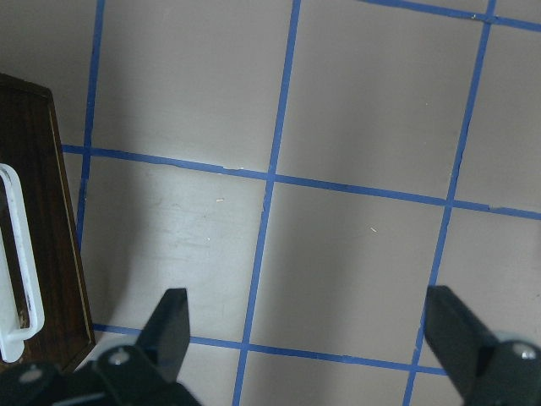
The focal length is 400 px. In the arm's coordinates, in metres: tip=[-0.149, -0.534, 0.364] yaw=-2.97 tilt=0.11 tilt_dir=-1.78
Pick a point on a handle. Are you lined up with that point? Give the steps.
Handle: at (12, 334)
Where the gripper would land: (281, 203)
Offset right in the picture ≈ -0.250 m
Offset up in the picture ≈ -0.098 m
Picture right, in the arm's axes = (cos(yaw), sin(yaw)) = (cos(-2.97), sin(-2.97)) = (-0.985, -0.171)
Picture up, in the arm's axes = (-sin(yaw), cos(yaw)) = (0.171, -0.985)
Move = offset right * picture right + offset up * picture up = -0.250 * (-0.985, -0.171) + (-0.098) * (0.171, -0.985) = (0.229, 0.139) m
Target = tip + move = (-0.149, -0.534) + (0.229, 0.139) = (0.080, -0.395) m
Length of the move = sqrt(0.229^2 + 0.139^2) = 0.268 m
Lined up (within 0.02 m)? 0.268 >= 0.02, so no
